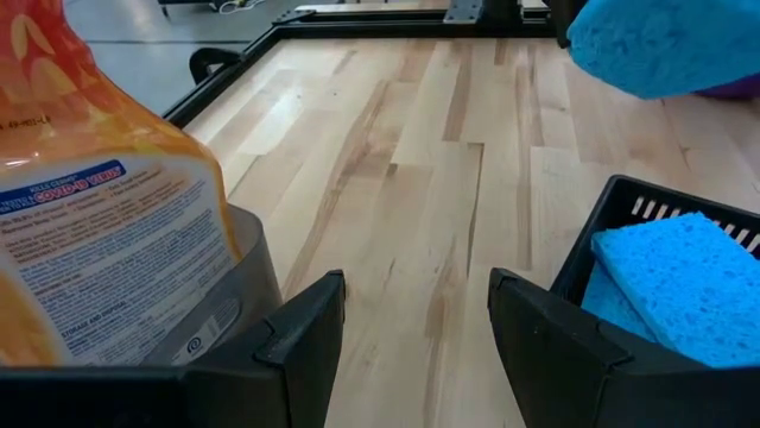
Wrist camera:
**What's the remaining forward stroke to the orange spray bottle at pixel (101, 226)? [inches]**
1.9

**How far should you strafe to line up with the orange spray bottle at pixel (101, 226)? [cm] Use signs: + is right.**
-12.7

